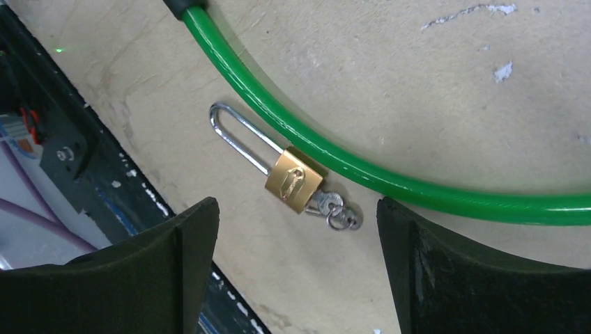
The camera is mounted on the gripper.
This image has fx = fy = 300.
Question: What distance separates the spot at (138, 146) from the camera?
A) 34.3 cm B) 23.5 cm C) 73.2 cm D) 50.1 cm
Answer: B

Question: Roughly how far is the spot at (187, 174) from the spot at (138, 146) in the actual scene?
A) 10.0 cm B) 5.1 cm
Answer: B

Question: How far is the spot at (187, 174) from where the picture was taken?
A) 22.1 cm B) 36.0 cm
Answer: A

